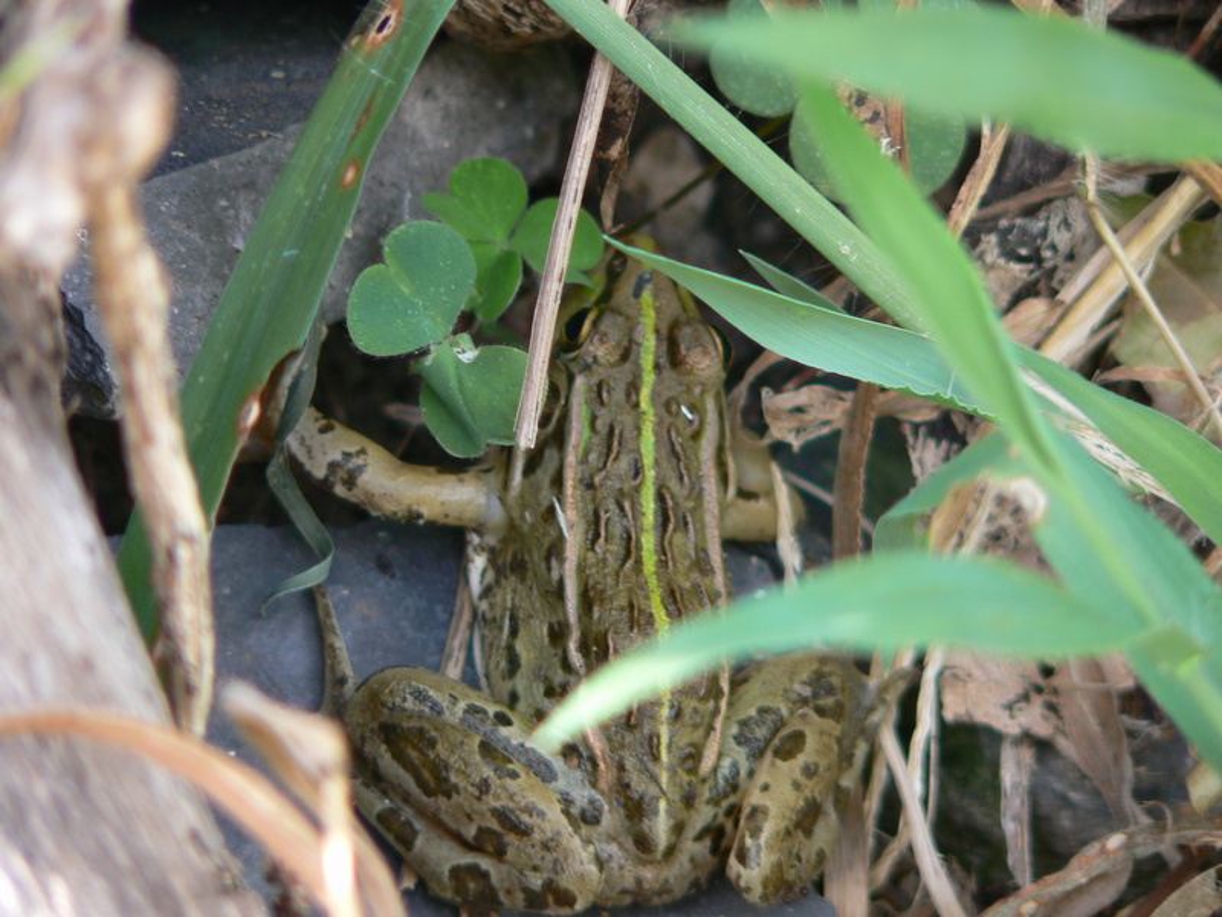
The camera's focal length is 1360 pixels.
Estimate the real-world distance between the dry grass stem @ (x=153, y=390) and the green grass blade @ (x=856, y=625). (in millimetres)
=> Approximately 56 millimetres.
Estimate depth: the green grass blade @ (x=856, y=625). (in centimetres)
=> I'd say 9.8 centimetres.
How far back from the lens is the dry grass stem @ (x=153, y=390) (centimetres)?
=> About 10.4 centimetres.
